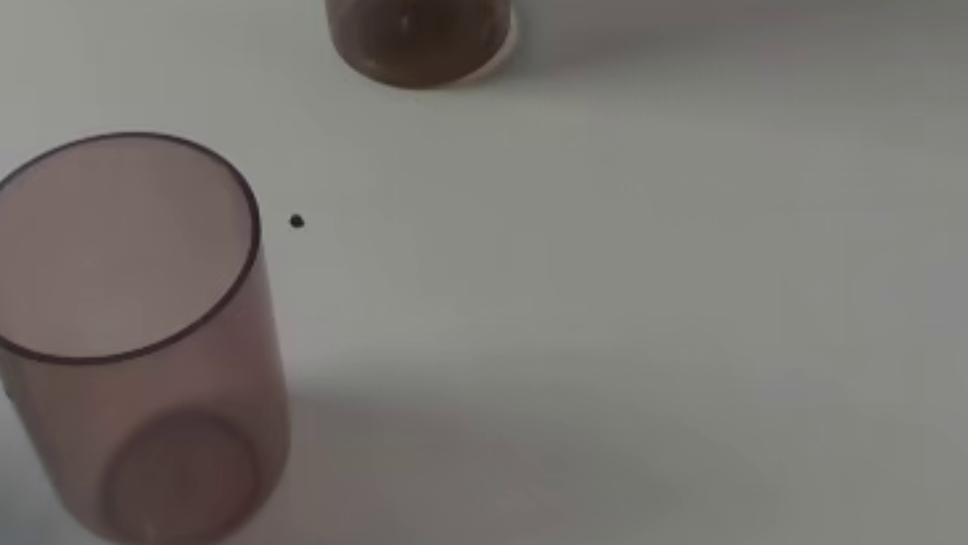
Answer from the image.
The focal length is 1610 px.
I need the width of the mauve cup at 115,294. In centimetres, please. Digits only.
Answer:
6.1
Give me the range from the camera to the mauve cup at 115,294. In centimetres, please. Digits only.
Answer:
40.3
